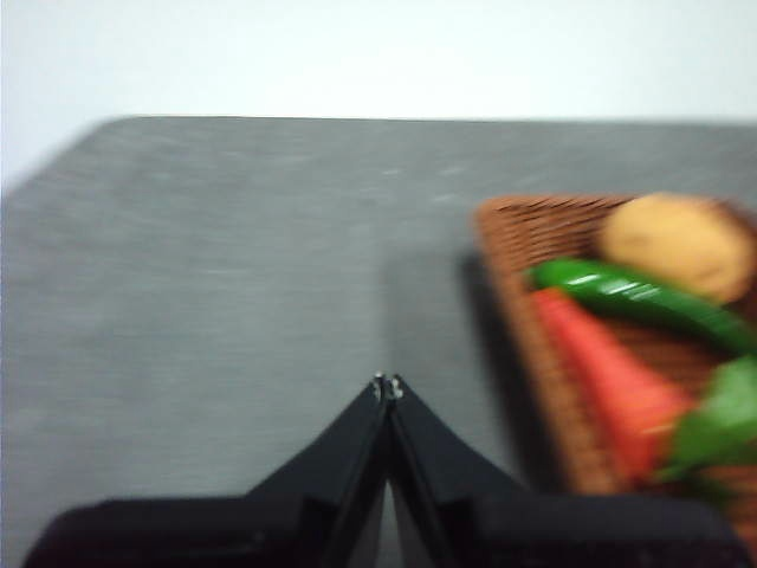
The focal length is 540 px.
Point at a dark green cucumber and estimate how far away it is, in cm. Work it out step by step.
Pixel: (639, 298)
Opposite edges: (638, 322), (652, 278)
Span in the image = √((652 − 638)² + (322 − 278)²) = 46 px
True span ≈ 2.8 cm
Depth = focal length × true span ÷ span in the image = 540 × 2.8 ÷ 46 = 32.9 cm
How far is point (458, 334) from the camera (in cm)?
34.4
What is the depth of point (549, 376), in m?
0.231
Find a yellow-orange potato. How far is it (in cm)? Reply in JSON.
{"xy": [680, 241], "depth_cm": 32.4}
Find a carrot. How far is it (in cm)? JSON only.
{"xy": [609, 379], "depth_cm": 25.5}
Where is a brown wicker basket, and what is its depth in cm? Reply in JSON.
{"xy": [531, 344], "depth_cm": 25.0}
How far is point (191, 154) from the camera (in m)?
0.595
